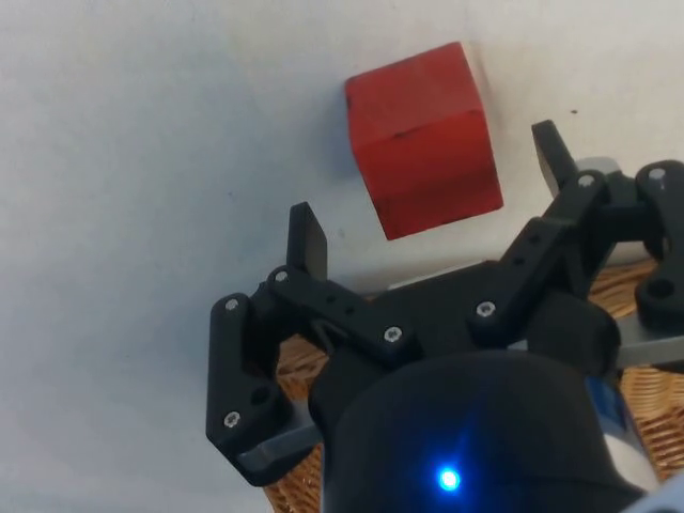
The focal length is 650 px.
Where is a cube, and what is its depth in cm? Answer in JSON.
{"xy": [424, 139], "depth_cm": 23.1}
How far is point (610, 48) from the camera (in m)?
0.264
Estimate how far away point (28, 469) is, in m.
0.464
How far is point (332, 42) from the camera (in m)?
0.257
